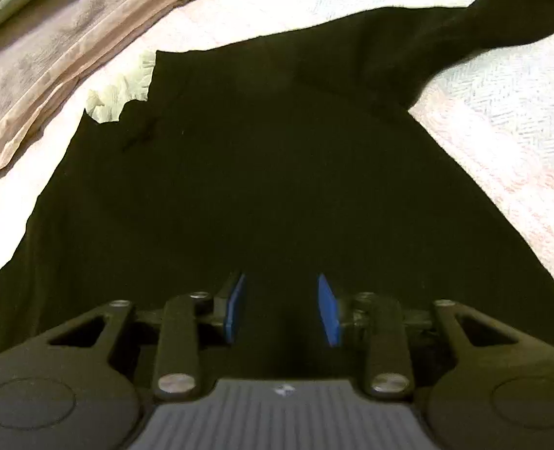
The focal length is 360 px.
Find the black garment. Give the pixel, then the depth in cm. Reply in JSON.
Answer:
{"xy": [268, 175], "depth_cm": 30.9}

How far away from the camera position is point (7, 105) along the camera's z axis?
421 millimetres

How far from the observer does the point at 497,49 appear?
297 mm

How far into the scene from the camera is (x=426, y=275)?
23.6 cm

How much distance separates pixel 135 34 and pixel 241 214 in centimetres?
36.2

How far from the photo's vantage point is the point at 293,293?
26.6 cm

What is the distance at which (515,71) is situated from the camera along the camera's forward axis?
282 millimetres

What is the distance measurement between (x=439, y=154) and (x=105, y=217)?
32.4cm

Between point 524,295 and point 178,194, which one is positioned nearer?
point 524,295

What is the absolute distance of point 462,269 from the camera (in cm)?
22.8

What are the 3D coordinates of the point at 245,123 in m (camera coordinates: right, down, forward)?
(-0.030, -0.095, 0.331)

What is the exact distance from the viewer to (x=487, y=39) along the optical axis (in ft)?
0.93

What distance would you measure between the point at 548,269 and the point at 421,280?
4.17 inches

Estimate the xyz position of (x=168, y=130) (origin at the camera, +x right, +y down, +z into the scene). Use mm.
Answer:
(-113, -96, 354)

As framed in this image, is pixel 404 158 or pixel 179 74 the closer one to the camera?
pixel 404 158

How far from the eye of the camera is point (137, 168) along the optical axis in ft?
1.16

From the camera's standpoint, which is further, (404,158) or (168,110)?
(168,110)

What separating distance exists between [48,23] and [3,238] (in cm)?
33.7
